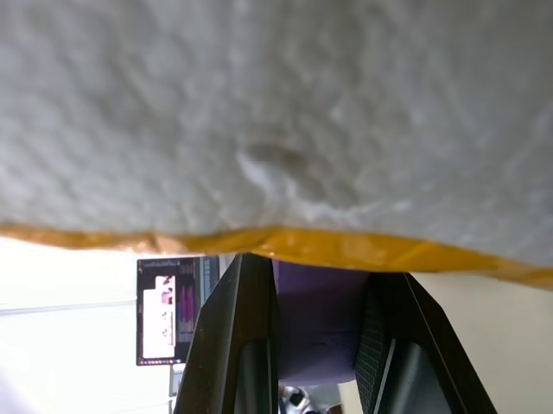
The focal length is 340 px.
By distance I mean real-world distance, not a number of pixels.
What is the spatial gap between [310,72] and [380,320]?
47 millimetres

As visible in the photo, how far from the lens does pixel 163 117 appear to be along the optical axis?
0.144ft

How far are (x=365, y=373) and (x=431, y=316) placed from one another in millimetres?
19

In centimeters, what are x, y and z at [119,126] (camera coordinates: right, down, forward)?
(-2.0, -1.1, 4.4)

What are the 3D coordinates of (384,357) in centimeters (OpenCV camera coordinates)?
(2.0, 2.8, 6.2)

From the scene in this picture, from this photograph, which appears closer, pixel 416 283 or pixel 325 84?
pixel 325 84

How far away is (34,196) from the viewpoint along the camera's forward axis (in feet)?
0.16

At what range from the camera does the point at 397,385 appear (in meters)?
0.06

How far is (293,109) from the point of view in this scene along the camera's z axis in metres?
0.04

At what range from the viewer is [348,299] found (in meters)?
0.07

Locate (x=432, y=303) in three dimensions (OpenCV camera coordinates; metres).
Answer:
(0.031, 0.019, 0.067)

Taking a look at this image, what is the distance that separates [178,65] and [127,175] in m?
0.02

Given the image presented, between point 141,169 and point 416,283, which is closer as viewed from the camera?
point 141,169

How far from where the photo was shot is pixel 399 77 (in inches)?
1.64

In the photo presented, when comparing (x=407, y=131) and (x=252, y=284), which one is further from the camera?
(x=252, y=284)

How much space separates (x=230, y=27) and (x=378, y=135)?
0.02m

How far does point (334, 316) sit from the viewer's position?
0.237ft

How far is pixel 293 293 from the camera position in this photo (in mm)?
69

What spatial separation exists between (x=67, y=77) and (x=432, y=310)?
0.230ft

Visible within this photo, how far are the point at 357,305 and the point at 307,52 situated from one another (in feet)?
0.17

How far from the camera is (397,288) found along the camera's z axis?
69 mm
